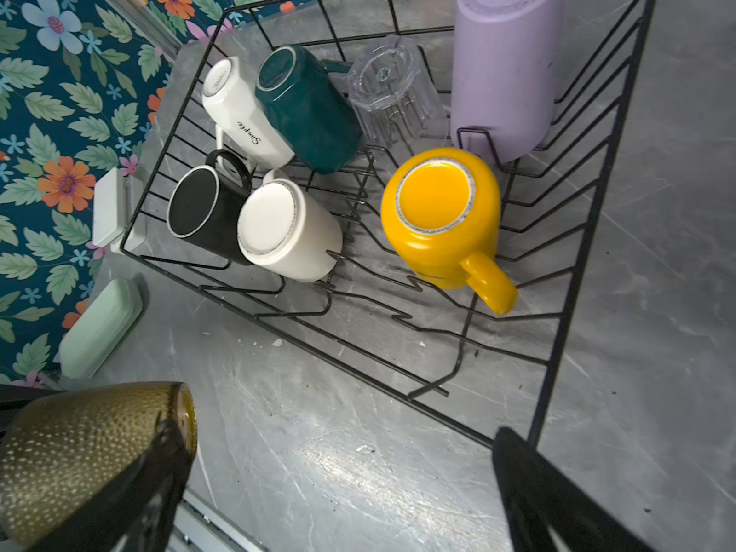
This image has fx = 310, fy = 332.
From the end effector fingertips to the dish rack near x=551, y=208 it is 29.2 cm.
From the end effector fingertips to the plain white mug near x=287, y=228 it is 20.6 cm.
From the end effector fingertips to the yellow mug near x=440, y=204 it is 15.5 cm.
From the end effector fingertips to the green mug near x=308, y=110 it is 28.2 cm.
From the end effector fingertips to the lilac tumbler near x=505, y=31 it is 23.1 cm.
From the end effector fingertips to the black mug near x=207, y=200 it is 28.6 cm.
